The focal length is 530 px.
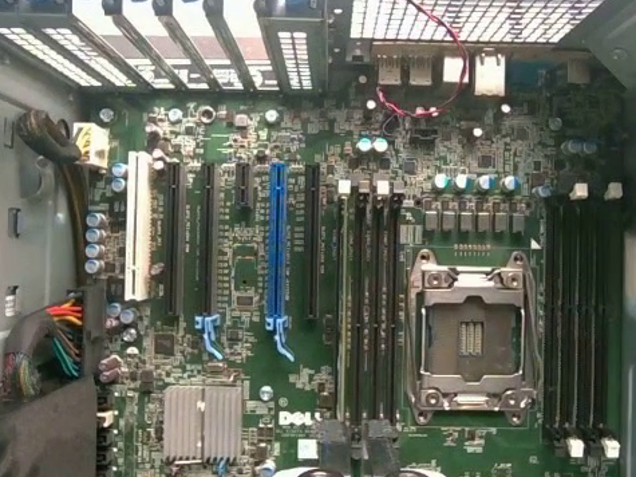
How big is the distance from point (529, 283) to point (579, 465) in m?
0.114

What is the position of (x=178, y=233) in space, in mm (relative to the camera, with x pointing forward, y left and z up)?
(312, 82, 3)

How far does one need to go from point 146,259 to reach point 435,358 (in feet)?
0.596

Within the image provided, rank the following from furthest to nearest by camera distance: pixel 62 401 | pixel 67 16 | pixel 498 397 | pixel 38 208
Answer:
pixel 498 397 → pixel 38 208 → pixel 62 401 → pixel 67 16

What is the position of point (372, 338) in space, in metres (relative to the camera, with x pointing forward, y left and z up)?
(0.314, -0.033, -0.060)

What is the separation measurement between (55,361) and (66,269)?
0.053 m

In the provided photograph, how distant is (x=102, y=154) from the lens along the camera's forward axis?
31.3 centimetres

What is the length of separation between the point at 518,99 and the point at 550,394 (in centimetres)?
17.8

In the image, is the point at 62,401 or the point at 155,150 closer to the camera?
the point at 62,401

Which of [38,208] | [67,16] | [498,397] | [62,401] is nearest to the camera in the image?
[67,16]

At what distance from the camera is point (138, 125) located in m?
0.322

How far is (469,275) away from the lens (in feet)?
1.020

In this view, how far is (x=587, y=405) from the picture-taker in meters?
0.309

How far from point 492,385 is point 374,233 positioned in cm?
11.3

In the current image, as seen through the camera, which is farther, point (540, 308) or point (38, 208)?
point (540, 308)

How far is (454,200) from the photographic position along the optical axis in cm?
31.6

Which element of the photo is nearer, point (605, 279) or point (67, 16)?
point (67, 16)

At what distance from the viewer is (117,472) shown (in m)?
0.318

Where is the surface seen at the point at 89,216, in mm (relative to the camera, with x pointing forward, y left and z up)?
(314, 136, 13)

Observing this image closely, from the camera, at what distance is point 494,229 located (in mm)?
312

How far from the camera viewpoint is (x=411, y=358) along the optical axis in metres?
0.313

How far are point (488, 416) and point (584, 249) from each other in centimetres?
11.6

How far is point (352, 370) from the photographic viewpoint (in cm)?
31.4
